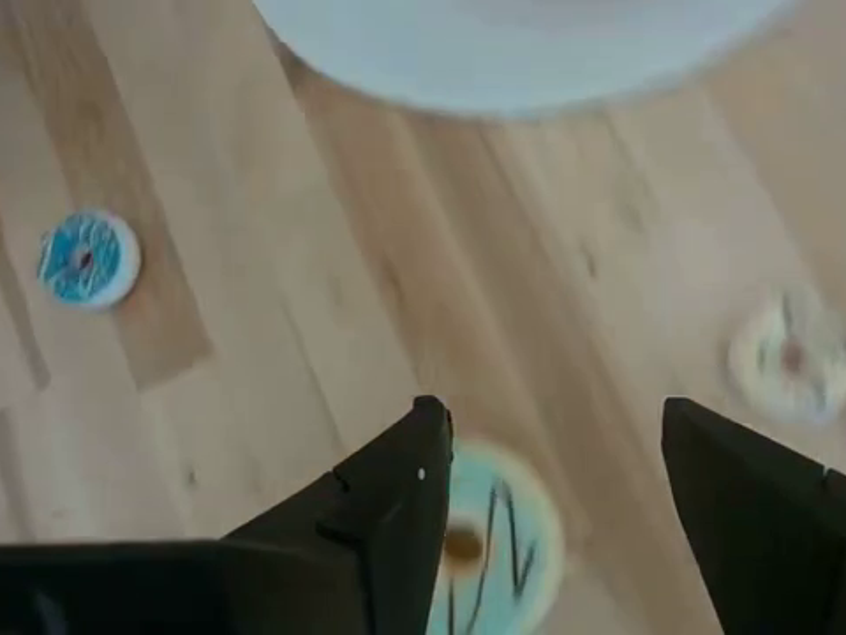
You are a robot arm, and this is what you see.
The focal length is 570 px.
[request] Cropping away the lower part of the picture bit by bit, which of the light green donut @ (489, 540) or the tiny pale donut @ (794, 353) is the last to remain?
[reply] The tiny pale donut
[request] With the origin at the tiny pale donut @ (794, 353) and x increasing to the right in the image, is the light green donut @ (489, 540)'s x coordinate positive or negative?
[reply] Negative
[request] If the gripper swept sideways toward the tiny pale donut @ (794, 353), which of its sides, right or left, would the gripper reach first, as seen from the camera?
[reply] Left
